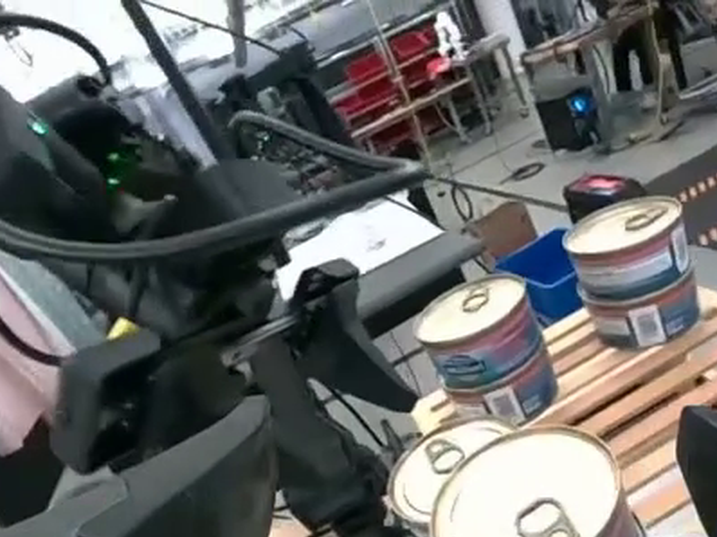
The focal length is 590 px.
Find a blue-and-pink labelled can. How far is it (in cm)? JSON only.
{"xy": [478, 327], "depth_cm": 38.7}
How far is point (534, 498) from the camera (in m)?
0.248
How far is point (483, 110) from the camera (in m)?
5.231
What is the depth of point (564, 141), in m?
4.597
